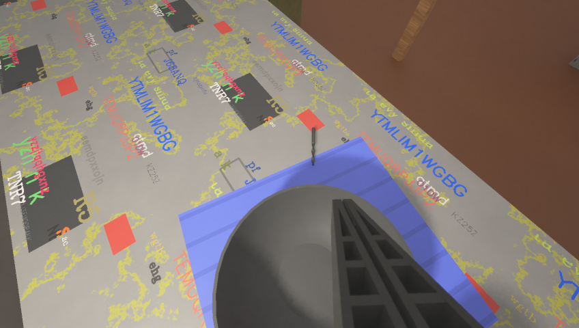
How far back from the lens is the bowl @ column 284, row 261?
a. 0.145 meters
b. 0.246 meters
b
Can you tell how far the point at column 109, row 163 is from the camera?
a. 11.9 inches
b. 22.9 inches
a
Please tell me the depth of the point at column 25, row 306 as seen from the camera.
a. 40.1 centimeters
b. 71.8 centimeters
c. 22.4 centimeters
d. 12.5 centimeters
c
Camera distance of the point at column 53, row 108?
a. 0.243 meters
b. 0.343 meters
b
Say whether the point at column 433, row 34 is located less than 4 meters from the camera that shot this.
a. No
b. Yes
b
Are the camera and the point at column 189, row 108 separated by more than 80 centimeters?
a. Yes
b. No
b
